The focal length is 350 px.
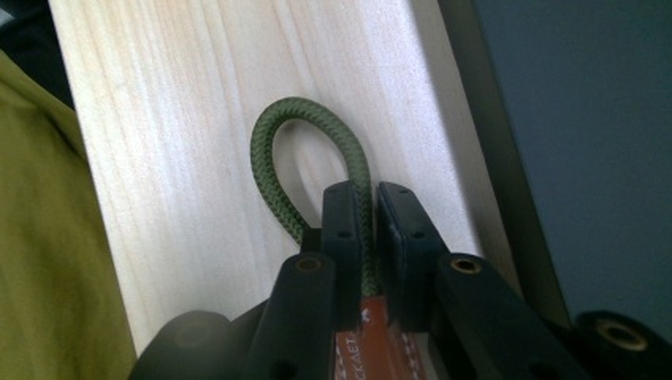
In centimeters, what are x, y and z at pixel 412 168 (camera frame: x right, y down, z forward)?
(2.5, -0.7, 11.2)

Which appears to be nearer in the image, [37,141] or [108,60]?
[108,60]

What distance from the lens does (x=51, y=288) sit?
15.6cm

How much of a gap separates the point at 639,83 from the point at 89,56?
0.182 m

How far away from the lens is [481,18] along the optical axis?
10.7cm

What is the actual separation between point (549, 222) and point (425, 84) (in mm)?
57

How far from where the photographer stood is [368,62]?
0.113 meters

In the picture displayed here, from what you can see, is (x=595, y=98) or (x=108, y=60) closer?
(x=595, y=98)

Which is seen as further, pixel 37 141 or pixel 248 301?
pixel 37 141

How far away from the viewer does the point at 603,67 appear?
103 mm

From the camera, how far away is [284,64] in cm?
11.6

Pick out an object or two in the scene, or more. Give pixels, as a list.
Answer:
- brown leather tag (373, 331)

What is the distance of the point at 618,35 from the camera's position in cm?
10.2

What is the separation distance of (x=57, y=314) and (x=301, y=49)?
15.9cm

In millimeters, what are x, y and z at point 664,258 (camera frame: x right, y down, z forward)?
(97, 20, 101)

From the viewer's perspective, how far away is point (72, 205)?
170 mm

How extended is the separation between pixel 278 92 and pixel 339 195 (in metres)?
0.049

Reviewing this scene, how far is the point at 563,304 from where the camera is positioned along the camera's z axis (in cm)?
10.3
